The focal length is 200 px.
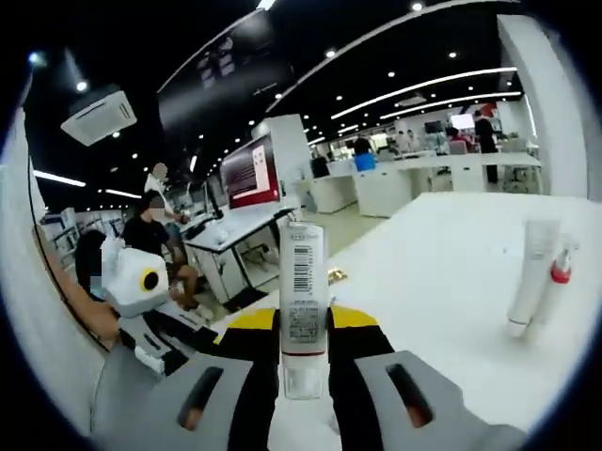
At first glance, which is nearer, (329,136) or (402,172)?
(402,172)

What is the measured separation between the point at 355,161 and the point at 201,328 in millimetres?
3231

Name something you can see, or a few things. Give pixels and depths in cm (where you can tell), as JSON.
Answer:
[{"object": "table", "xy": [452, 309], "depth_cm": 25.9}, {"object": "red-capped bottle", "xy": [556, 287]}, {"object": "tube", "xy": [302, 305], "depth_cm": 9.9}]

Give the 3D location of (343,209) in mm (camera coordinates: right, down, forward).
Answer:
(836, -253, 3973)

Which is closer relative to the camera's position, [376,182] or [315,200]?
[376,182]

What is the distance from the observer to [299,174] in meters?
4.750

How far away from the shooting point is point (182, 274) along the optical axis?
1.445m

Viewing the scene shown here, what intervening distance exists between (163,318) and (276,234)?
646 millimetres

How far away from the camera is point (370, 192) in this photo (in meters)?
2.865

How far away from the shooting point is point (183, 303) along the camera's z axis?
1.406 m

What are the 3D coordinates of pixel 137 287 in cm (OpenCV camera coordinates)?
(-16.0, 6.5, 13.6)

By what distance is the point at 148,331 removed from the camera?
0.459 feet

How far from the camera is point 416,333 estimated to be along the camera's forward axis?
25.2 centimetres

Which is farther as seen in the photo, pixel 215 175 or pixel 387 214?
pixel 215 175

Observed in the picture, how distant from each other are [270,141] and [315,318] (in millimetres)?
561

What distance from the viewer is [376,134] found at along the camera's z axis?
501.9 cm

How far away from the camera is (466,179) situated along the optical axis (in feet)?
5.247

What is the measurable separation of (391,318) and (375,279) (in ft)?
0.442
